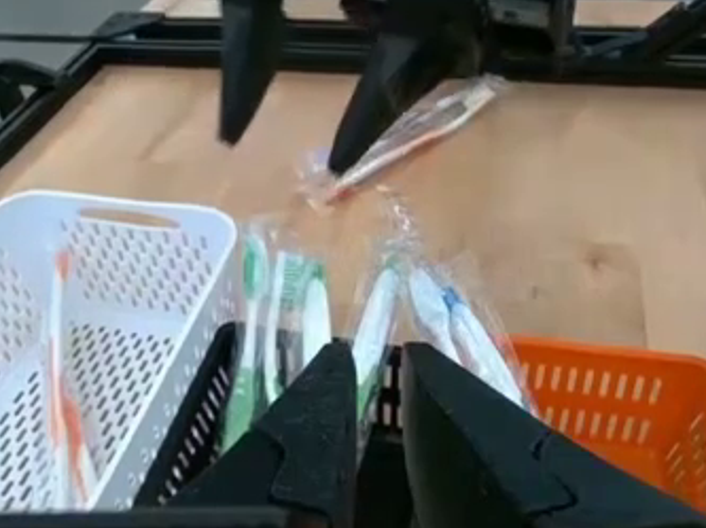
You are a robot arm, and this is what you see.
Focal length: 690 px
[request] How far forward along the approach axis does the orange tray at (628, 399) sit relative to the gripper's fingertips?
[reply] Around 168mm.
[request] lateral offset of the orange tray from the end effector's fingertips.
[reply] Right: 133mm.
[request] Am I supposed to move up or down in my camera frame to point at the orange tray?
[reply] Down.
